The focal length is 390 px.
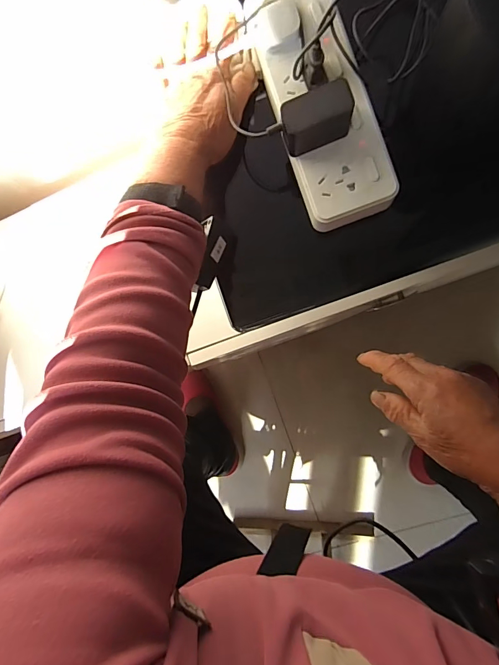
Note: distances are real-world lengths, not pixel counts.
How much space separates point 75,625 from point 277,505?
0.709 metres

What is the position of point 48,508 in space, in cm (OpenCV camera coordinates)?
(-9.7, 8.5, 18.2)

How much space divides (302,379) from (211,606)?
56.5cm

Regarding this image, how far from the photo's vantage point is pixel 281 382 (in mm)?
811

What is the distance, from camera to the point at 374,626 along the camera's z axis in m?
0.267

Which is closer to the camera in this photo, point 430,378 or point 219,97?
point 430,378

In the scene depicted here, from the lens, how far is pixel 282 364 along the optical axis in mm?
809

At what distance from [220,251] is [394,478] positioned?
2.076 feet

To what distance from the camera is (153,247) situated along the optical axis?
0.947 ft

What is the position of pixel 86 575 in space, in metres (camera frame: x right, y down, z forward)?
(-0.073, 0.108, 0.168)

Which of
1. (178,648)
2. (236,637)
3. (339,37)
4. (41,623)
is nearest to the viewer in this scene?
(41,623)

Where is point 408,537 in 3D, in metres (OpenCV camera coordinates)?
(0.317, 0.412, 0.791)

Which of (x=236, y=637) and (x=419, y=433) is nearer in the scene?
(x=236, y=637)

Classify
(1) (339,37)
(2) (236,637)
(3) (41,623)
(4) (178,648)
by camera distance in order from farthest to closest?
(1) (339,37), (2) (236,637), (4) (178,648), (3) (41,623)

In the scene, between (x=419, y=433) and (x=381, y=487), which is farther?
(x=381, y=487)

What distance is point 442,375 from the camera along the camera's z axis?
0.327 metres

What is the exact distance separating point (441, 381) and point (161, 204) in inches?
10.30

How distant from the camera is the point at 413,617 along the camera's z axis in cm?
28.5

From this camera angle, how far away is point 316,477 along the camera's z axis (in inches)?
31.76

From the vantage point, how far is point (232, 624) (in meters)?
0.243

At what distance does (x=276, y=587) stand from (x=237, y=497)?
53.9 cm

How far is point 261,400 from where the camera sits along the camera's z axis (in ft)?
2.686

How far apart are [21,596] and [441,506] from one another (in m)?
0.815
